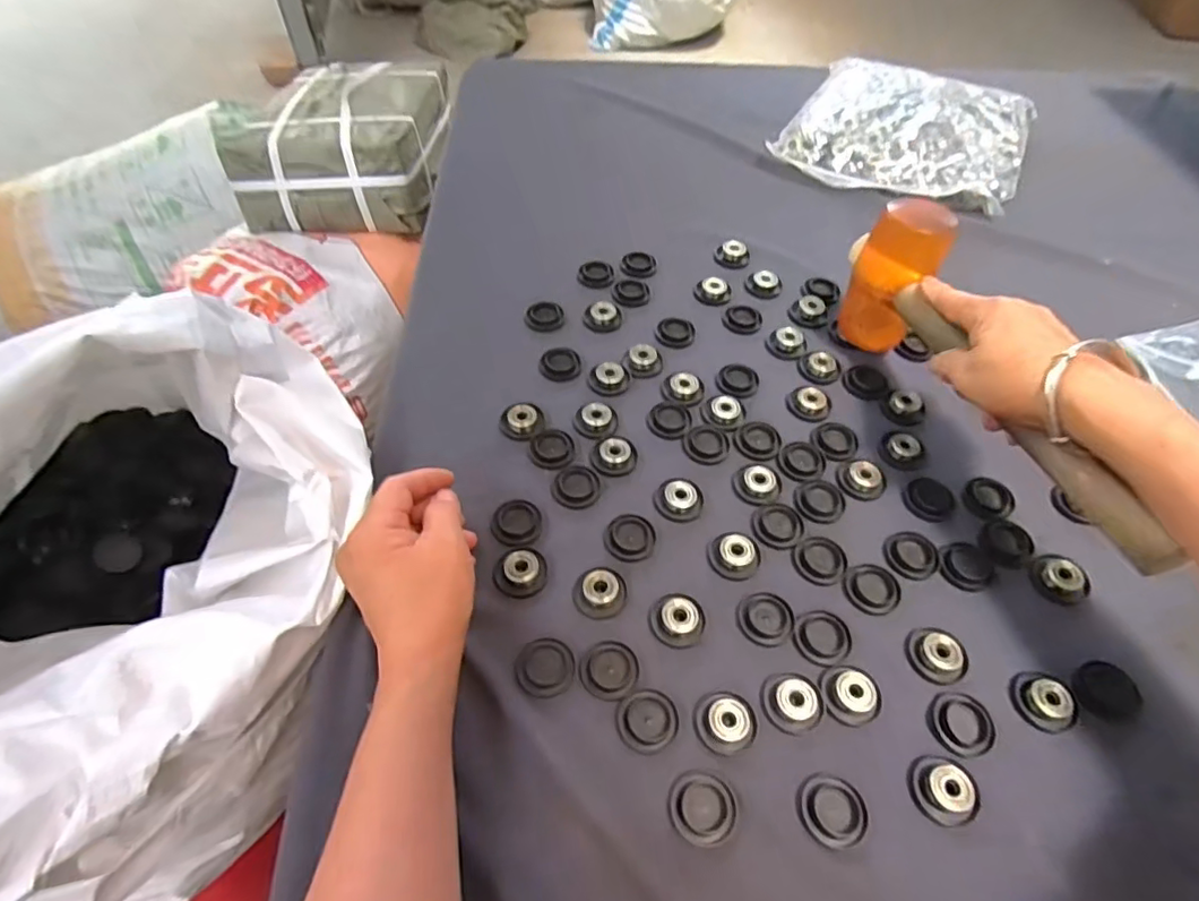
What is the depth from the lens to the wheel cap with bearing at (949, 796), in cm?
33.6
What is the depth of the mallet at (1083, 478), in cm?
42.3
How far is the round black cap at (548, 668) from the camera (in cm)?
36.8
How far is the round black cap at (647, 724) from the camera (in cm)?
35.0
